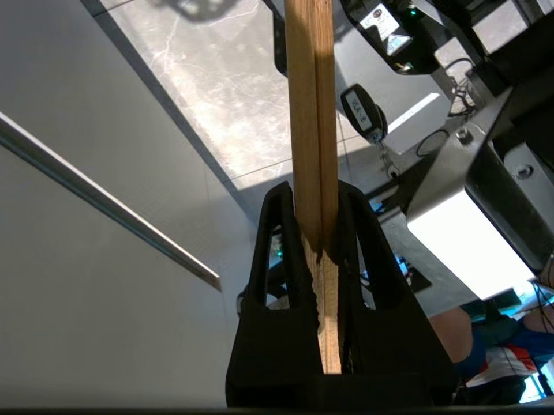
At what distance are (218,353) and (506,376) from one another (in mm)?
1203

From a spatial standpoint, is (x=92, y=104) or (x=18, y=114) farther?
(x=92, y=104)

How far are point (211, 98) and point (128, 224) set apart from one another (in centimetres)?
50.5

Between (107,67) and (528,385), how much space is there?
1608 mm

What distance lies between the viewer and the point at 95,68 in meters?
0.590

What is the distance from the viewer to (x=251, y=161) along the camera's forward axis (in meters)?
1.154

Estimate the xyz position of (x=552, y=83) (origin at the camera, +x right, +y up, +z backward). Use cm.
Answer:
(18.9, 8.5, -25.2)

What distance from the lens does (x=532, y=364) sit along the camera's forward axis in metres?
1.288

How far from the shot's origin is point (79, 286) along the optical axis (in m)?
0.387

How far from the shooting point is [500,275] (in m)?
0.320

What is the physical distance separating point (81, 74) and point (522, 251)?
0.587 metres

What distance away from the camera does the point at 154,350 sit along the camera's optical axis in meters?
0.467

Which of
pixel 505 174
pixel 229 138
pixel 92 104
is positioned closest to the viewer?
pixel 505 174

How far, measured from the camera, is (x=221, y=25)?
0.787 m

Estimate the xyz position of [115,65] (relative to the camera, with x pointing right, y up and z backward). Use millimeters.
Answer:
(-285, 250, -664)

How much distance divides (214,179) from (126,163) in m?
0.450

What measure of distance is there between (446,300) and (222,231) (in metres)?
0.626

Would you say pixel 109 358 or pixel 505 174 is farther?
pixel 109 358

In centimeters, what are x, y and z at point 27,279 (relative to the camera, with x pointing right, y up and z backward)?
(-22.2, -6.4, -33.2)

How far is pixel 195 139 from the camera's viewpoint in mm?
1004

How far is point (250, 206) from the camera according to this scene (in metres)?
1.306

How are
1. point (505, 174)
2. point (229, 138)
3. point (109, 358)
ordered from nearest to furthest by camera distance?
point (505, 174)
point (109, 358)
point (229, 138)

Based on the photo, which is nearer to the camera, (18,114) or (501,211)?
(501,211)
